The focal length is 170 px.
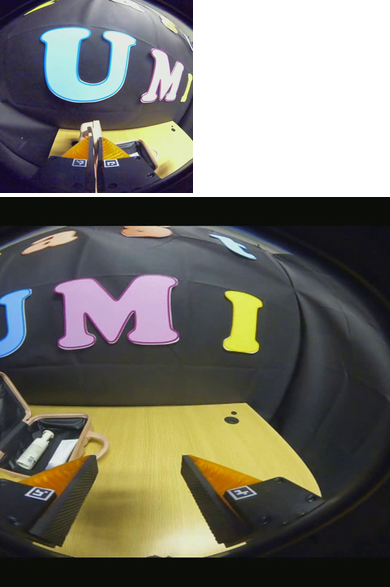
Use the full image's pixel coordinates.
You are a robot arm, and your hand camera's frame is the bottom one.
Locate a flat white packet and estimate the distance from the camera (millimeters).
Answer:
(62, 452), 292 millimeters

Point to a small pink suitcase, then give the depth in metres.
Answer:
(58,417), 0.382 metres

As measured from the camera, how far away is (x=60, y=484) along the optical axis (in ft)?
0.192

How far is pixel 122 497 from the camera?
0.238m

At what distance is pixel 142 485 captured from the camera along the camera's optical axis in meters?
0.283

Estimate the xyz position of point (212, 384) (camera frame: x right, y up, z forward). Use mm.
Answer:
(70, 32, 628)

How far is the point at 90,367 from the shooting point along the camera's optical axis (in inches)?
17.10

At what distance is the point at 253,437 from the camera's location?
53.0 cm

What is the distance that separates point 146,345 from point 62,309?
0.979 feet

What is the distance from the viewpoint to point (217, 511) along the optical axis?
2.61 inches

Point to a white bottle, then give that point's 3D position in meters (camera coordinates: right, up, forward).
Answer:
(34, 450), at (-0.397, -0.172, 0.238)

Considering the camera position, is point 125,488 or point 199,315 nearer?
point 125,488

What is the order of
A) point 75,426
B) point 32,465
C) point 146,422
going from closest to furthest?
1. point 32,465
2. point 75,426
3. point 146,422

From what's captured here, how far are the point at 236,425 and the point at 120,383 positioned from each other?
17.71 inches

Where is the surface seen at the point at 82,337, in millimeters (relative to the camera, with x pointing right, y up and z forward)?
(-305, 195, 368)

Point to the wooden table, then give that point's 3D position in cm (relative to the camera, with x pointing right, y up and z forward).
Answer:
(168, 435), at (-7.6, -14.7, 47.8)

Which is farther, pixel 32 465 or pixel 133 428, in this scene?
pixel 133 428

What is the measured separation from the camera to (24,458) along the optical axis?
0.636ft

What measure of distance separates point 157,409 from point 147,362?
0.694 ft

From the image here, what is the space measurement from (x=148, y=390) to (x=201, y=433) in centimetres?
24.6

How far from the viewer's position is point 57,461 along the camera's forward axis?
257 millimetres
